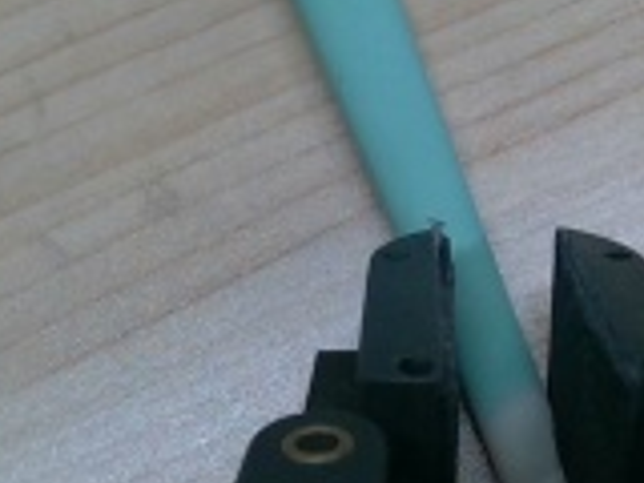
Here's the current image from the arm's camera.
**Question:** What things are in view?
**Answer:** A teal stick-like object, black gripper jaws, a wood-grain surface

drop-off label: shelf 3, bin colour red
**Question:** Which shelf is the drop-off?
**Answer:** Shelf 3

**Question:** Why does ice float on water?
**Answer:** Ice is less dense than liquid water.

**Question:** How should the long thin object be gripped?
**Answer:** Gently, across its narrow width

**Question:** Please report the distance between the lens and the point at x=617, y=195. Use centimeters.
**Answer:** 12 cm

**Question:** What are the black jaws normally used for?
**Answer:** They are used for gripping and holding objects.

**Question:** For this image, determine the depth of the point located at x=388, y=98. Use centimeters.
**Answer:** 12 cm

